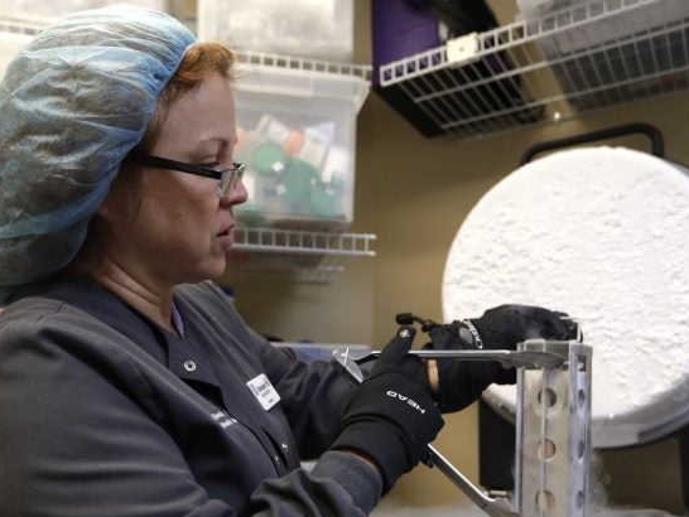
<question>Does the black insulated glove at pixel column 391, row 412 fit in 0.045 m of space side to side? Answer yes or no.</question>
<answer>No</answer>
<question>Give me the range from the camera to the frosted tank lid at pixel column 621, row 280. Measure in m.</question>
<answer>Roughly 1.381 m</answer>
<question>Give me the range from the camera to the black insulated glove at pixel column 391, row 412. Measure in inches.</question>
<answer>Roughly 39.1 in</answer>
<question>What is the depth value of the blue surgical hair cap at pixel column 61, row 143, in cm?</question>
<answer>Roughly 94.6 cm</answer>
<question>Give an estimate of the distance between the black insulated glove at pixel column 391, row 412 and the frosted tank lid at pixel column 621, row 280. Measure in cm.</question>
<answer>Roughly 54.7 cm</answer>
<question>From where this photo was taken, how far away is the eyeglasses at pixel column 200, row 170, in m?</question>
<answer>Roughly 1.006 m</answer>
